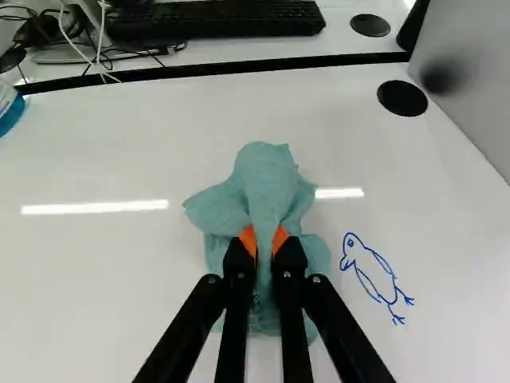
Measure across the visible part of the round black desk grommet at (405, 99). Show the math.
Actual size ~ 9.2 cm
Edges: (377, 90), (427, 107)
Size in pixels = sqrt((427 - 377)**2 + (107 - 90)**2) = 53 px
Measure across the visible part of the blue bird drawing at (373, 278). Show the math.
Actual size ~ 4.6 cm
Edges: (363, 289), (388, 264)
Size in pixels = sqrt((388 - 363)**2 + (289 - 264)**2) = 35 px
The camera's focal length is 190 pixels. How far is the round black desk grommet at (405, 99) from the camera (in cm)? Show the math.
Depth = focal length * actual size / size in pixels = 190 * 9.2 / 53 = 33.0 cm
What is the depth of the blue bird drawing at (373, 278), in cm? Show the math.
Depth = focal length * actual size / size in pixels = 190 * 4.6 / 35 = 25.0 cm
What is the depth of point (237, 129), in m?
0.319
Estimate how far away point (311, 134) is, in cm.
31.4
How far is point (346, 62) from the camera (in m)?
0.383
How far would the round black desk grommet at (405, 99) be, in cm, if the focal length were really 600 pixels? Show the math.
Depth = focal length * actual size / size in pixels = 600 * 9.2 / 53 = 104.2 cm
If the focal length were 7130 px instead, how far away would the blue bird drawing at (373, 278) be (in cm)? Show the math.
Depth = focal length * actual size / size in pixels = 7130 * 4.6 / 35 = 937.1 cm
